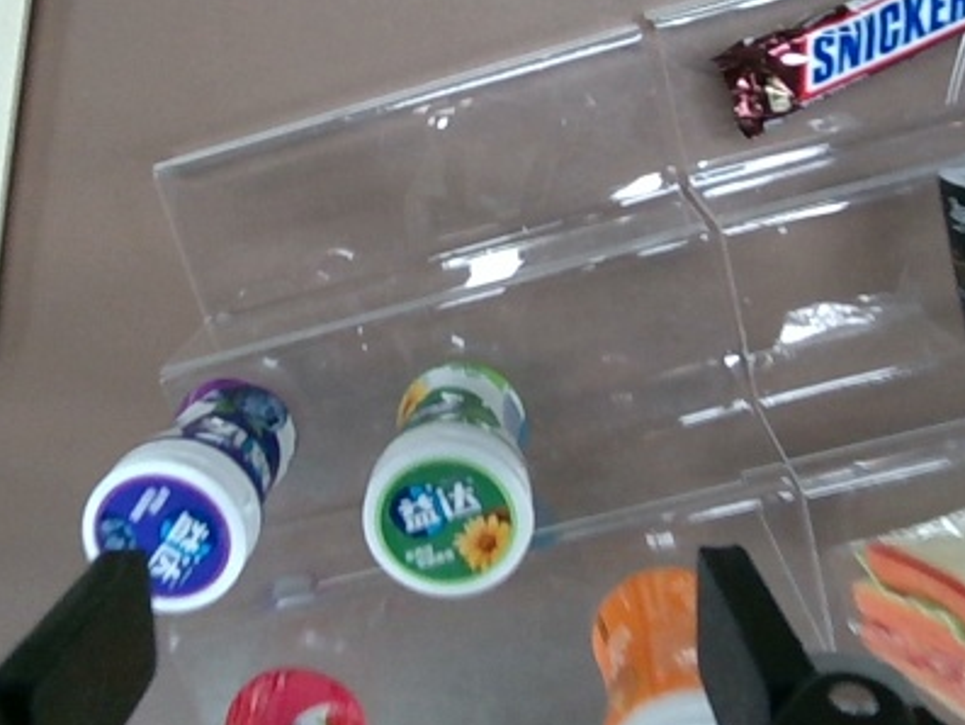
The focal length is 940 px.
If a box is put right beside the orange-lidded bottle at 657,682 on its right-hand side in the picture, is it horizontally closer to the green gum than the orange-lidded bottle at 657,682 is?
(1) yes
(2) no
(2)
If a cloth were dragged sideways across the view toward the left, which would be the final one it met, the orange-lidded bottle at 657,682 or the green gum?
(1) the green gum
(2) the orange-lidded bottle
(1)
